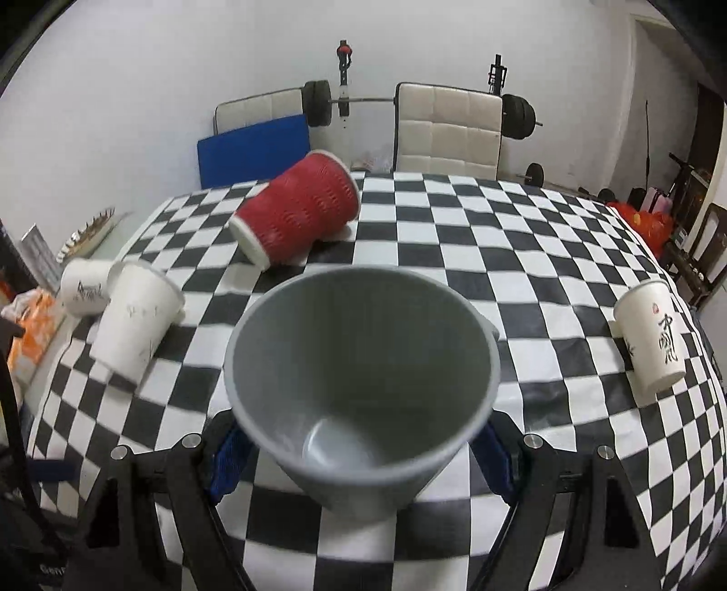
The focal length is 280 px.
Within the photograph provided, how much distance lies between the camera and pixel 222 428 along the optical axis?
0.255 ft

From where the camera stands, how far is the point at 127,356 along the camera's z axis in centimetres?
15.8

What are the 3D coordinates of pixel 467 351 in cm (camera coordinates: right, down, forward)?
(3.5, 1.4, 8.8)

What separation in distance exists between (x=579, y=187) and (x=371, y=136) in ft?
6.739

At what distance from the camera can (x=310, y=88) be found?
123.9 cm

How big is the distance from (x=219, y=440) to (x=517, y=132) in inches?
79.07

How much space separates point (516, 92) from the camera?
141.1cm

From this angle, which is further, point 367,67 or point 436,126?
point 367,67

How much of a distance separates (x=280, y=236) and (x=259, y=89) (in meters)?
1.644

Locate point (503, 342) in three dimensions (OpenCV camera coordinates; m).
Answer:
(0.111, 0.026, 0.200)

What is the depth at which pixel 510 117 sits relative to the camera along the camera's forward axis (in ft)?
4.183

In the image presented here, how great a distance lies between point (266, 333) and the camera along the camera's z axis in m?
0.097

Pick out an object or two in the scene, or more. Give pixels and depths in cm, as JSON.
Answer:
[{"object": "checkered black-and-white bench", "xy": [523, 237], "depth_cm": 29.1}, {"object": "red ribbed paper cup", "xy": [298, 212], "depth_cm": 23.6}, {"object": "smooth grey plastic cup", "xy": [364, 387], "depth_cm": 13.3}]

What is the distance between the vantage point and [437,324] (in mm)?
102

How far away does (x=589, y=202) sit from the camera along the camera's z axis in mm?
381

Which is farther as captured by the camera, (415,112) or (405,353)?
(415,112)

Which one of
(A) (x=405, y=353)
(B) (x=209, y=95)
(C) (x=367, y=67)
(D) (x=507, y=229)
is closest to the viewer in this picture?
(A) (x=405, y=353)

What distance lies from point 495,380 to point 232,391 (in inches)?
2.81
